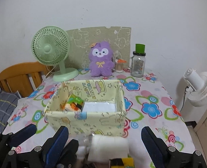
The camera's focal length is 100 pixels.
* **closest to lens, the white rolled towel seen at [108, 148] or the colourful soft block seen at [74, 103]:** the white rolled towel
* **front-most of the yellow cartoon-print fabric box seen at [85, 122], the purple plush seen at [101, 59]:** the yellow cartoon-print fabric box
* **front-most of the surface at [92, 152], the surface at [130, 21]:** the surface at [92, 152]
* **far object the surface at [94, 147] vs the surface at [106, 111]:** the surface at [106, 111]
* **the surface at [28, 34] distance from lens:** 0.584 metres
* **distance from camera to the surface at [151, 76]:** 0.576 metres
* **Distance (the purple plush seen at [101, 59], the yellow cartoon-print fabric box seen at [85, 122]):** 0.409 metres
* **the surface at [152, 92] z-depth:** 0.433 metres
